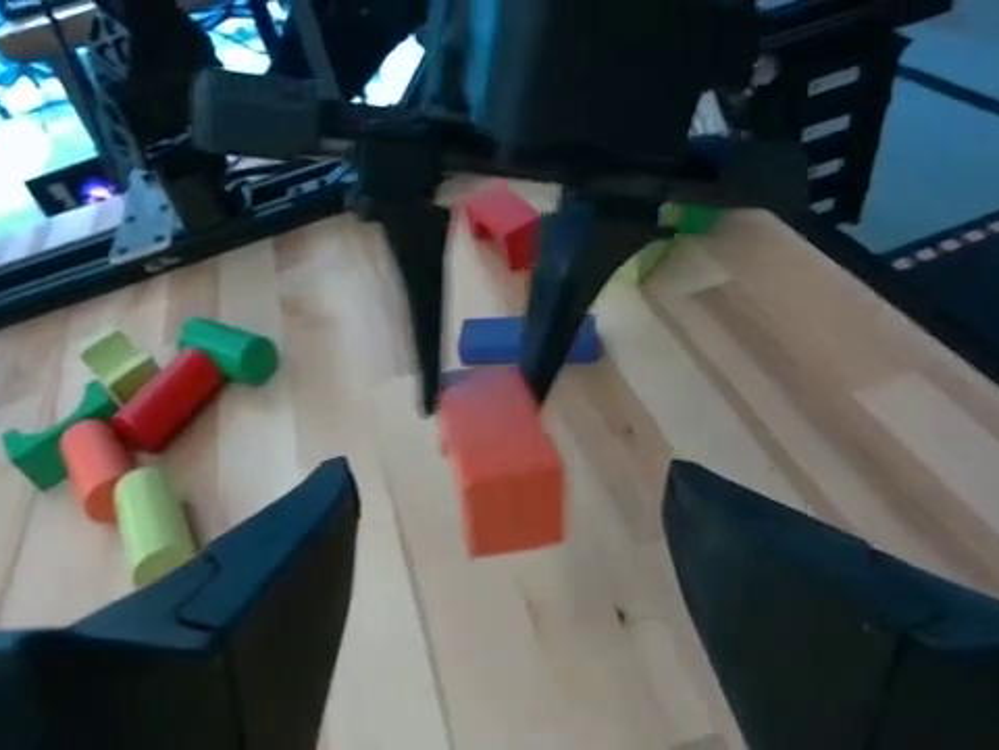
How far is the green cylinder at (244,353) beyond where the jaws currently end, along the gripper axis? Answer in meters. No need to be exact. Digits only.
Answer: 0.28
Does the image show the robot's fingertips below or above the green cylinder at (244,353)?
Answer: below
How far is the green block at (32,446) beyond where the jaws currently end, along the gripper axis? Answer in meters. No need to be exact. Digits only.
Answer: 0.24
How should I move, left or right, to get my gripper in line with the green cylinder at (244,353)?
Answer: left
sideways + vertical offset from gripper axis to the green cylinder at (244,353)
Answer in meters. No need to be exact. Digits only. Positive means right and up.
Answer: (-0.13, -0.06)
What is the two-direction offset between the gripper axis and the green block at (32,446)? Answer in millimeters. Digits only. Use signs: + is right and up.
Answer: (-242, -105)
